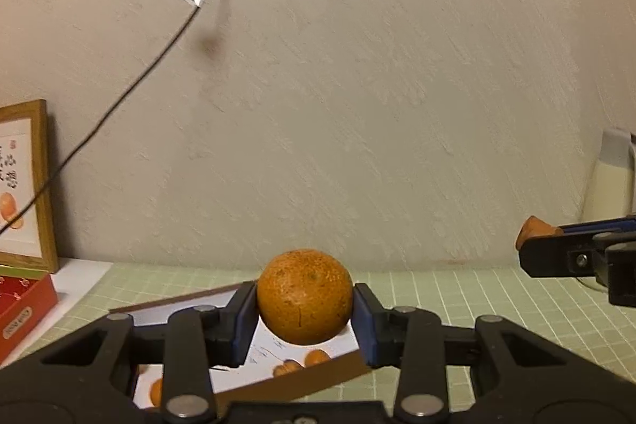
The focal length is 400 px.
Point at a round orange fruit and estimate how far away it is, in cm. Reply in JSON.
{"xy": [302, 289], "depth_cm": 13.8}
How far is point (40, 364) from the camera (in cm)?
6.3
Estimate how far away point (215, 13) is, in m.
0.607
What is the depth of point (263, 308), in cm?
14.1
